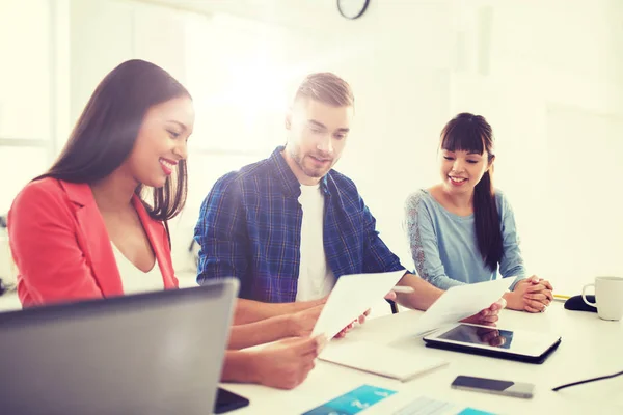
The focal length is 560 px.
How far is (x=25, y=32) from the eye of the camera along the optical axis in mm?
2691

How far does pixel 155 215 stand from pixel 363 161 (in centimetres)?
225

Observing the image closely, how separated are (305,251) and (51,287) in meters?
0.85

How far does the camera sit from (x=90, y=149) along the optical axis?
4.34ft

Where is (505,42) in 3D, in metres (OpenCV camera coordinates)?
(1.18, -1.01, 3.39)

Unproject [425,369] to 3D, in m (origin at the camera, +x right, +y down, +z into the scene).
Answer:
(0.22, 0.32, 1.09)

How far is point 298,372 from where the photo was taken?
3.31 feet

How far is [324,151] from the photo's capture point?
176 cm

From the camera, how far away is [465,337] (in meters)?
1.31

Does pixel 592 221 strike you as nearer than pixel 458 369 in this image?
No

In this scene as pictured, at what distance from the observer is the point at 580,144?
3.89 metres

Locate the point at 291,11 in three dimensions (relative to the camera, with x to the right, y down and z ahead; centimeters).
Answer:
(-13, -123, 350)

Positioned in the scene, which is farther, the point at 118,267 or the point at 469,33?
the point at 469,33

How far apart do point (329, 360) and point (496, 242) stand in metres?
1.23

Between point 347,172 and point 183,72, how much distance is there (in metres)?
1.22

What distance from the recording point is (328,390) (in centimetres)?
100

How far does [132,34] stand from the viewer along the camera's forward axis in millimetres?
2943

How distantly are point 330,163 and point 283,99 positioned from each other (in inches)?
77.1

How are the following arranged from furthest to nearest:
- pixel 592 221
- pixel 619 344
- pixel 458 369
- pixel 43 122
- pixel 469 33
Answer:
pixel 592 221 > pixel 469 33 > pixel 43 122 > pixel 619 344 > pixel 458 369

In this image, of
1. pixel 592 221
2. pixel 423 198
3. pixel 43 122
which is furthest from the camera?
pixel 592 221

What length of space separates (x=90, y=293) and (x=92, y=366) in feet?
2.44

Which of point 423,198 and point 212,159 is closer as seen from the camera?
point 423,198

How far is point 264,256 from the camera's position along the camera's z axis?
1.74 metres
